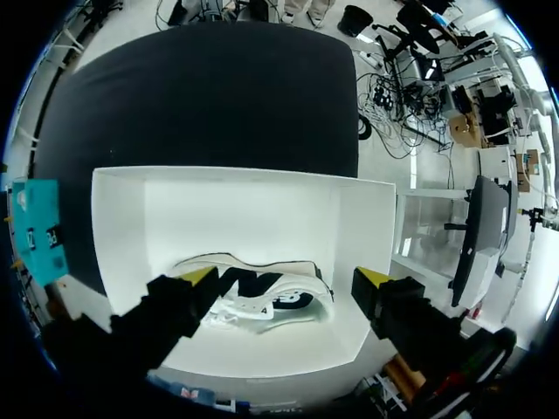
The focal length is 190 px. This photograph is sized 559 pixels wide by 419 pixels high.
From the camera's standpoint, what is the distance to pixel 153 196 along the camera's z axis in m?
0.271

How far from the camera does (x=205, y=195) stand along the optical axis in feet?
0.950

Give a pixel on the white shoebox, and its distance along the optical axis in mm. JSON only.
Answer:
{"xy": [245, 214], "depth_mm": 304}

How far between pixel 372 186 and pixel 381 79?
5.110 ft

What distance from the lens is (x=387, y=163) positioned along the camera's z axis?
3.997 ft

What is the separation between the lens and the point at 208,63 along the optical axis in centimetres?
26.5

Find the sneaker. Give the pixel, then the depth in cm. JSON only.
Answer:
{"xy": [263, 292], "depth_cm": 23.7}

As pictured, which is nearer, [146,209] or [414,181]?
[146,209]

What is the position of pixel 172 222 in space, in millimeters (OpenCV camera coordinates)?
(-196, 30, 281)

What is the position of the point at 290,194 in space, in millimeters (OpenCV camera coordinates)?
(11, -19, 314)

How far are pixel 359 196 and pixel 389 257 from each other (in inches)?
4.26

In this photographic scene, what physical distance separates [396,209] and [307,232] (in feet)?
4.079

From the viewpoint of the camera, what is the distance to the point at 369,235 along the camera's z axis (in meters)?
0.240

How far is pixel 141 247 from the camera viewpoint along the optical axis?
25.2cm

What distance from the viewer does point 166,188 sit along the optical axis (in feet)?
0.903

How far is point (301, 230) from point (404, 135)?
4.858ft

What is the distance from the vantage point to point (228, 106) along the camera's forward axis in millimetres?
284

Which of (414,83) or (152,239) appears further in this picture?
(414,83)

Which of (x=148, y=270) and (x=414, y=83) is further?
(x=414, y=83)
